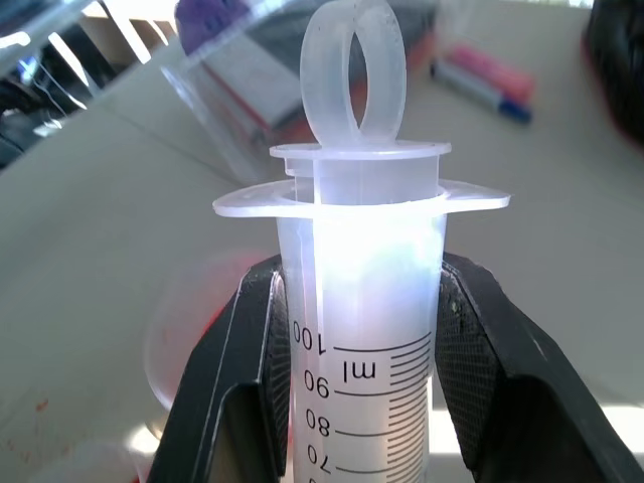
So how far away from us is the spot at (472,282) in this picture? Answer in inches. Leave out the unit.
2.9
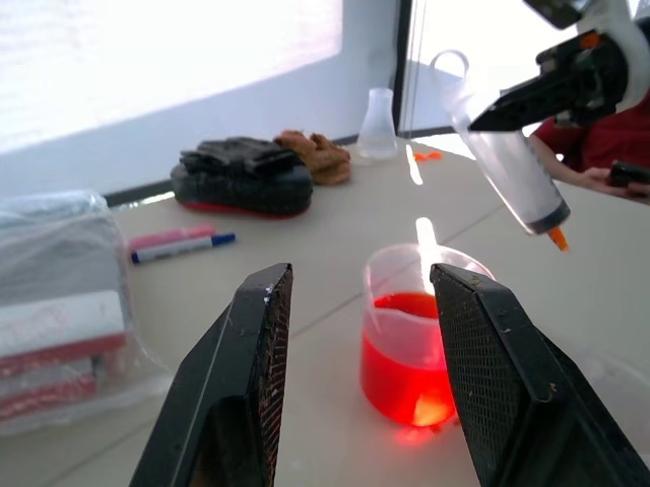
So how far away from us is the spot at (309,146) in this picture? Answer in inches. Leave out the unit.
27.2
